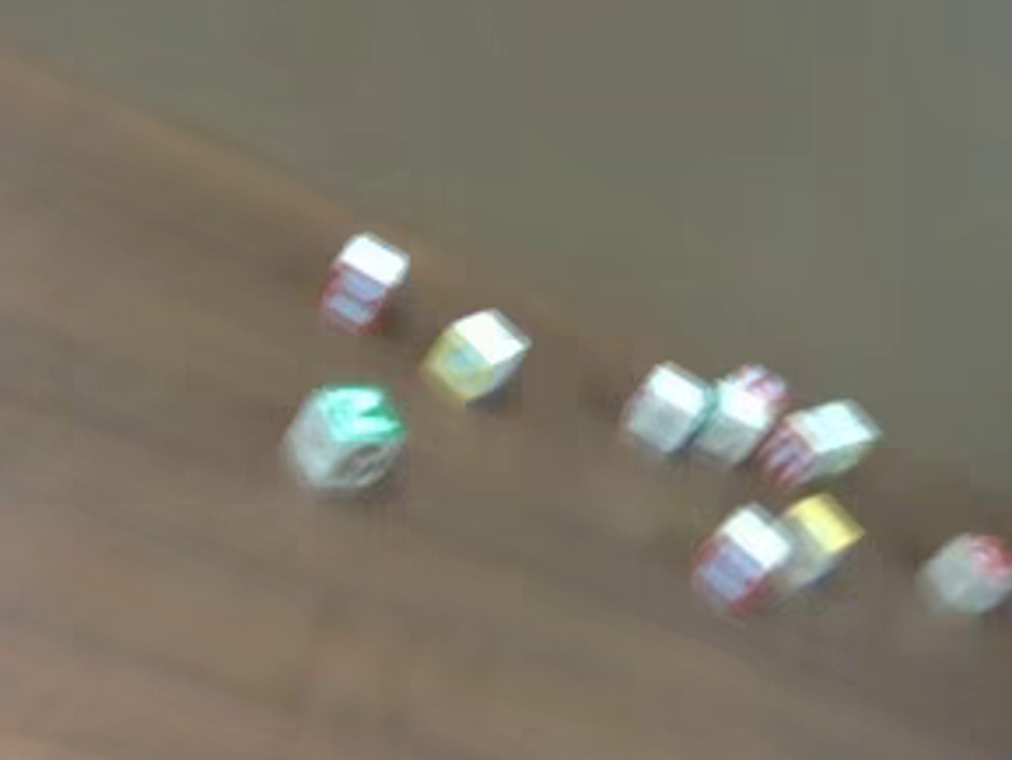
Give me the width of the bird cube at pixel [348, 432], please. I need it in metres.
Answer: 0.051
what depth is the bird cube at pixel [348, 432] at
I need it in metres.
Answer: 0.455
